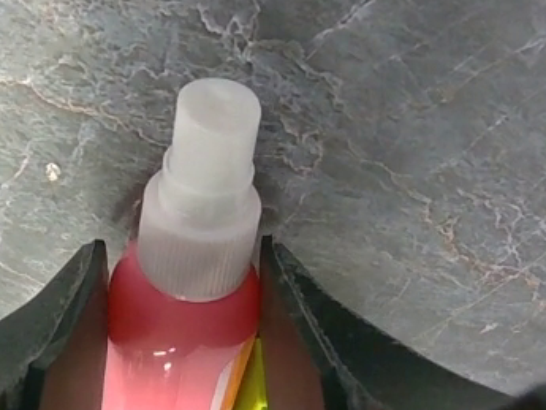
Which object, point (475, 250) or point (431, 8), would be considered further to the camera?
point (475, 250)

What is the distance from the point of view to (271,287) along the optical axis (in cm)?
12.1

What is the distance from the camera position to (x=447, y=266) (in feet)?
0.557

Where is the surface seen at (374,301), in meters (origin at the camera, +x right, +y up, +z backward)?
(0.025, -0.024, -0.177)

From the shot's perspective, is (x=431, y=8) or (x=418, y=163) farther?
(x=418, y=163)

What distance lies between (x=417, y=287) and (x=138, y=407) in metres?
0.074

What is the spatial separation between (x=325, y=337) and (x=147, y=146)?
0.207 feet

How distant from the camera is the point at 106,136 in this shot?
13.6 centimetres

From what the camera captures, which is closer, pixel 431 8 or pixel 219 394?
pixel 431 8

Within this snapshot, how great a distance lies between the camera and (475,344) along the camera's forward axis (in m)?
0.192

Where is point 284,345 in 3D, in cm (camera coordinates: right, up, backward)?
(0.1, -2.1, -10.6)

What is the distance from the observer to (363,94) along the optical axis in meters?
0.133

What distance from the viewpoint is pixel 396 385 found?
75mm

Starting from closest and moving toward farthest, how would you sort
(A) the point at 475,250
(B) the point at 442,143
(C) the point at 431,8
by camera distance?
(C) the point at 431,8 < (B) the point at 442,143 < (A) the point at 475,250

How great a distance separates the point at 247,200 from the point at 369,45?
0.036 metres

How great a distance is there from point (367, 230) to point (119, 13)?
7.5 cm

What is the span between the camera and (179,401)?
14.2 centimetres

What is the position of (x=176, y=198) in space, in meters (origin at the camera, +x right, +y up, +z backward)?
(-0.017, 0.001, -0.117)

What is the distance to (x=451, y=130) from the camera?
141 millimetres

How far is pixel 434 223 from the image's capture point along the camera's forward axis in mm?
159

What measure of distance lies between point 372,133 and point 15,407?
0.308ft

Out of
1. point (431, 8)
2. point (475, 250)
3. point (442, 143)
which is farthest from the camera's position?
point (475, 250)

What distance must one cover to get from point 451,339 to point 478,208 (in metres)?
0.049
